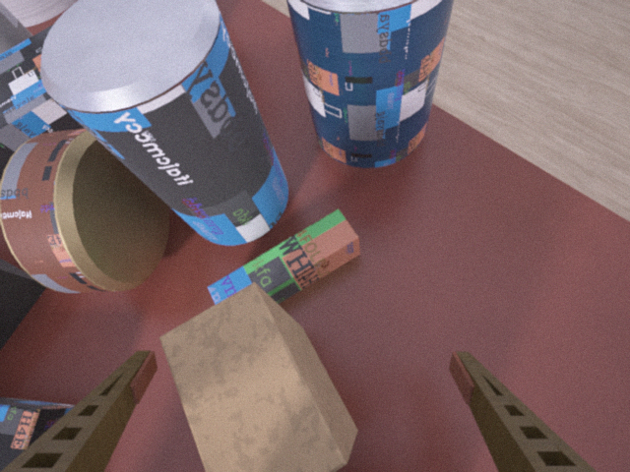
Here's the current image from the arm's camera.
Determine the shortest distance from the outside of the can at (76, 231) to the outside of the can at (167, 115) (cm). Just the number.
1
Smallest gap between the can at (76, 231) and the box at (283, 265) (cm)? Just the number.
4
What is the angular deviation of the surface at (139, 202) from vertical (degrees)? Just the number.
0
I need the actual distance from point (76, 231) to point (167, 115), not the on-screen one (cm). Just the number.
7
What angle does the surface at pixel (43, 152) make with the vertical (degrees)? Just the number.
79
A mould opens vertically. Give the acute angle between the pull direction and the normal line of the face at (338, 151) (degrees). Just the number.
90
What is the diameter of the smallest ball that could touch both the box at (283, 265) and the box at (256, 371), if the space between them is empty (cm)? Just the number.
2
